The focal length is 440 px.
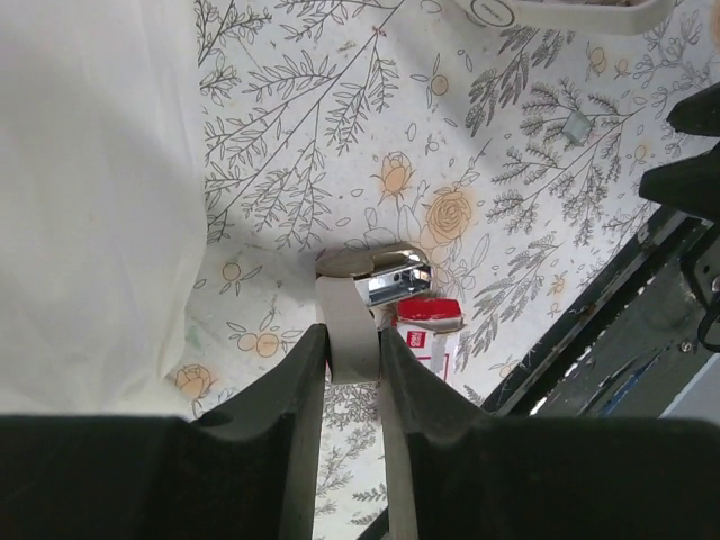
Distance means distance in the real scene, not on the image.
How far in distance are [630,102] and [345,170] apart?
0.180 meters

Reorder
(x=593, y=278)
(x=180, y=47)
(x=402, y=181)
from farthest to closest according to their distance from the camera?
(x=593, y=278)
(x=402, y=181)
(x=180, y=47)

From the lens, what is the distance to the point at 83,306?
148 millimetres

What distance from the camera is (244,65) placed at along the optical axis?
17.6 cm

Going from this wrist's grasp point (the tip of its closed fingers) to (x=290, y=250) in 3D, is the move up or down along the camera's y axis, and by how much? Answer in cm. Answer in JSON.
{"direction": "up", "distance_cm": 3.1}

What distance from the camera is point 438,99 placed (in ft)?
0.690

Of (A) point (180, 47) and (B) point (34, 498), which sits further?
(A) point (180, 47)

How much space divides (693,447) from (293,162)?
18.3 cm

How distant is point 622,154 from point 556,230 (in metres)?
0.062

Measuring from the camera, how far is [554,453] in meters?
0.032

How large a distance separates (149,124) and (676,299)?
0.357m

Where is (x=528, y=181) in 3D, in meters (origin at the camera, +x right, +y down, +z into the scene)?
(0.093, -0.053, 0.244)

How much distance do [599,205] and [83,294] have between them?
0.899 ft

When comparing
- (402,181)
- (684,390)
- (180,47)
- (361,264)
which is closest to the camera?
(180,47)

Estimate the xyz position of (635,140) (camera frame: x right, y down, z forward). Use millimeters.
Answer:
(166, -83, 263)

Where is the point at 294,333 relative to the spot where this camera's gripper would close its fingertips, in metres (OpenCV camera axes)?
(-0.031, 0.010, 0.070)

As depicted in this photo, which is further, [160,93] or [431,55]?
[431,55]

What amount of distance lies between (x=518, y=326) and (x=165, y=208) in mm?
213

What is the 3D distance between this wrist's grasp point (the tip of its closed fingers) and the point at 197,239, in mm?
65

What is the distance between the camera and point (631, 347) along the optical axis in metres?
0.318

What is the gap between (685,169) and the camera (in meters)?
0.144

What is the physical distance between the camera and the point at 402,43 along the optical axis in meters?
0.196

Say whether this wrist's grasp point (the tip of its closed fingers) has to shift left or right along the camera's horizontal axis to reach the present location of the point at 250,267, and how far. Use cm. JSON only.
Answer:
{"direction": "left", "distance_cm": 4.8}

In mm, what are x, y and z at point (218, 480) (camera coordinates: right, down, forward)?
(-13, 19, 40)

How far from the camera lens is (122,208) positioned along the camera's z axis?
0.483 ft

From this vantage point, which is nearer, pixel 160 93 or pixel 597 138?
pixel 160 93

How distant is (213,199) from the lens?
188 mm
